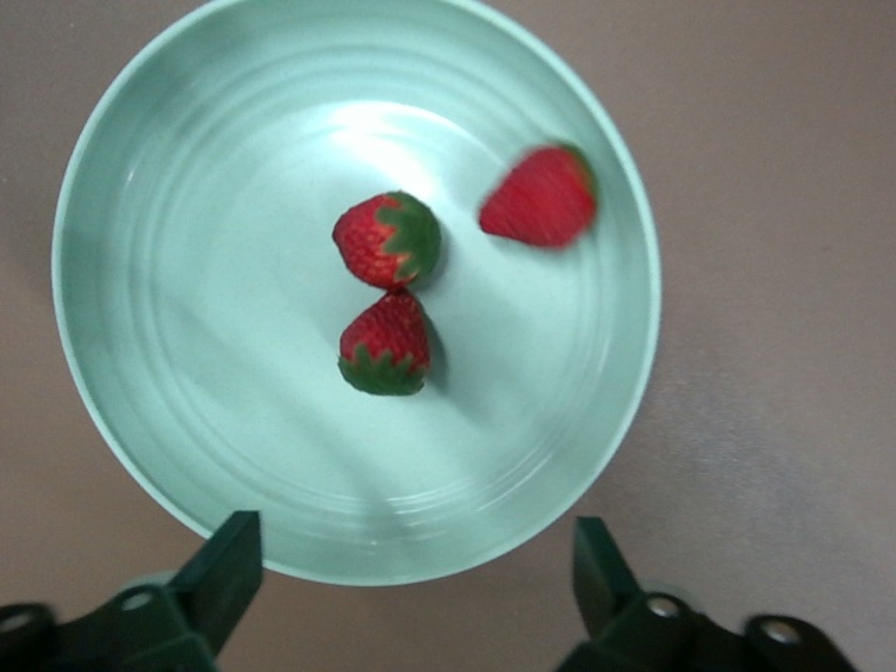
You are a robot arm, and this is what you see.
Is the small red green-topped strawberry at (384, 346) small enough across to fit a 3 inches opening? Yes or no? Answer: yes
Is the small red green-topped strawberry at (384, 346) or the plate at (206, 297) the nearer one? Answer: the small red green-topped strawberry
